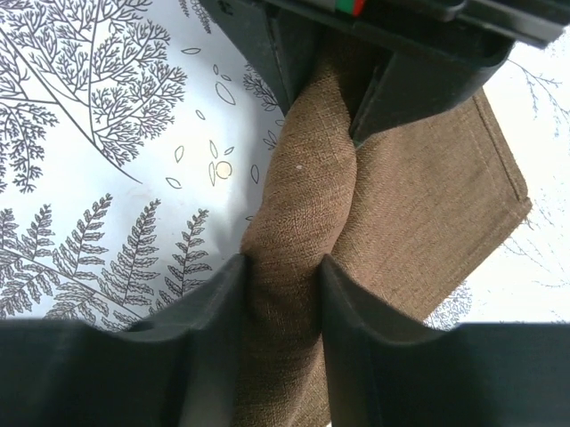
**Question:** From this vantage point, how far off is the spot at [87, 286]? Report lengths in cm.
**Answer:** 13.6 centimetres

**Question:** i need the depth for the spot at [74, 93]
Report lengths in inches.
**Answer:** 5.0 inches

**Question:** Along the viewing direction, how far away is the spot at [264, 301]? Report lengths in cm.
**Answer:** 13.3 centimetres

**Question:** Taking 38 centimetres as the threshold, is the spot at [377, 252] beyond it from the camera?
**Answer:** no

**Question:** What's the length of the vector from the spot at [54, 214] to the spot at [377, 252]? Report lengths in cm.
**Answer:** 14.5 centimetres

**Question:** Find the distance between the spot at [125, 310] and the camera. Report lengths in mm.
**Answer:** 141 millimetres

